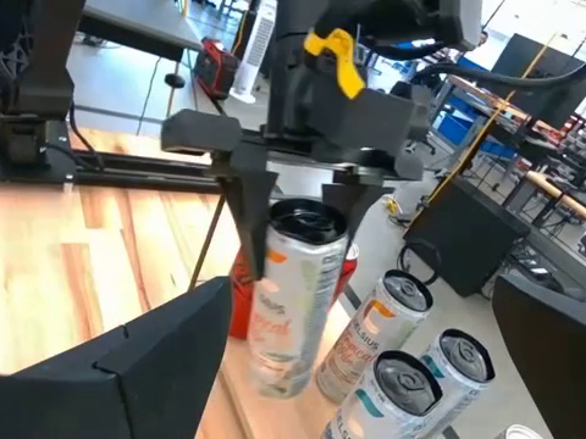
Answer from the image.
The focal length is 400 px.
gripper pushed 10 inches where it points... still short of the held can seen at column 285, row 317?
no
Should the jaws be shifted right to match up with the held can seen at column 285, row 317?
no
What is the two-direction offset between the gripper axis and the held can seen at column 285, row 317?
left: 1.6 inches, down: 3.9 inches
